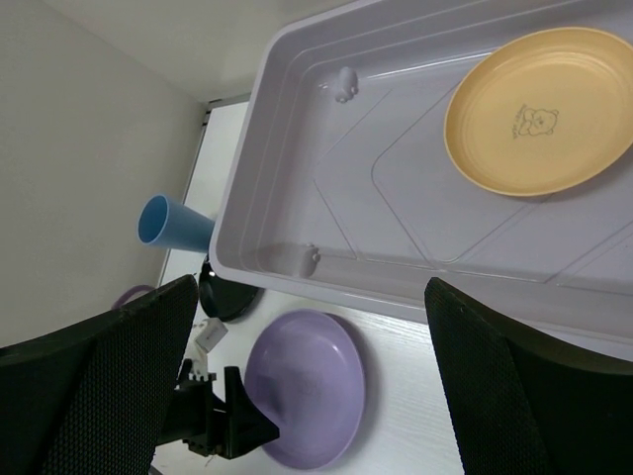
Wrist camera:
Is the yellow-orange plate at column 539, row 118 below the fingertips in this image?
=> no
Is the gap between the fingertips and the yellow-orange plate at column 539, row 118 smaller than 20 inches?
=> yes
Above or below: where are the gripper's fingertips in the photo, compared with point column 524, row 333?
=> above
